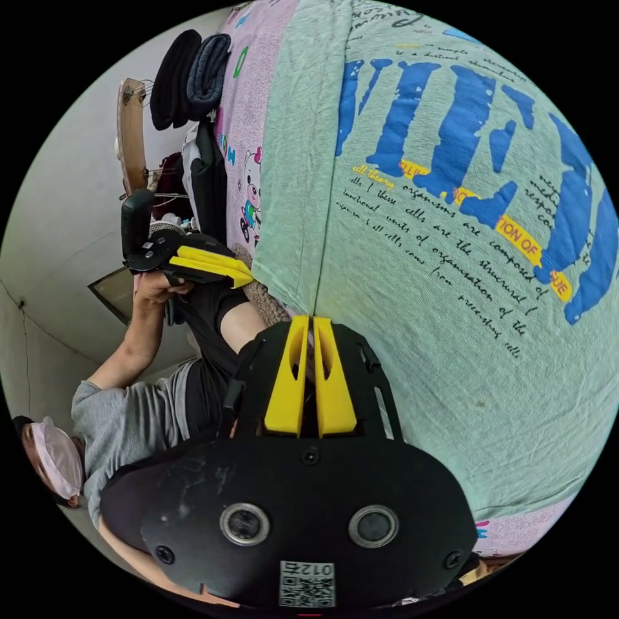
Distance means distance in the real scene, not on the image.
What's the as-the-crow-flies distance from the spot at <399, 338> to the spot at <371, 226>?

A string stretched from the spot at <399, 338> to the spot at <371, 226> would measure 104 mm.

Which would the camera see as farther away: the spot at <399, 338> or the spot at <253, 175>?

Checking the spot at <399, 338> against the spot at <253, 175>, the farther from the camera turns out to be the spot at <253, 175>.

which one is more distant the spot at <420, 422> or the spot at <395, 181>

In this photo, of the spot at <420, 422> and the spot at <395, 181>, the more distant one is the spot at <420, 422>.

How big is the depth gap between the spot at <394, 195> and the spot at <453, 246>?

The range offset of the spot at <394, 195> beyond the spot at <453, 246> is 21 mm.

